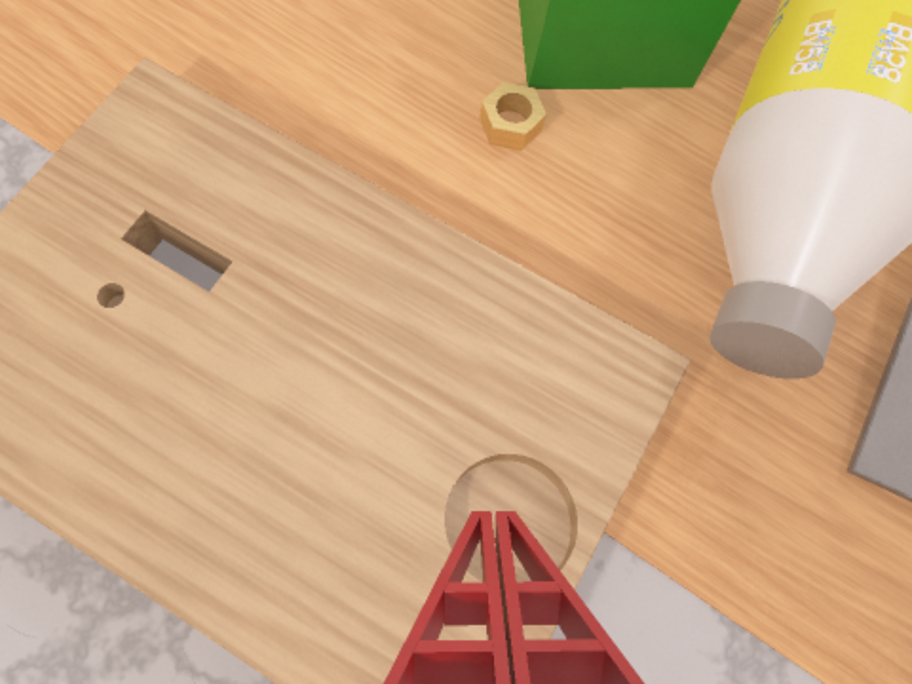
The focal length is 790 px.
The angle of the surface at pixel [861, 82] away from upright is 77 degrees.
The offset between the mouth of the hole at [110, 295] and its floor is 0.009 m.
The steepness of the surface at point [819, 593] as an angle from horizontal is 0 degrees.
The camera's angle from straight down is 20 degrees.
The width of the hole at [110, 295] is 0.008 m.
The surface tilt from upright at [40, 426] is 90 degrees.
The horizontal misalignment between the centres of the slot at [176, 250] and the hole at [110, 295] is 0.023 m.
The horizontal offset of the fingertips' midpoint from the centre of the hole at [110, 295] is 0.124 m.
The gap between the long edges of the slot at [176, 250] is 0.012 m.
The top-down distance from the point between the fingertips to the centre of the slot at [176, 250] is 0.121 m.
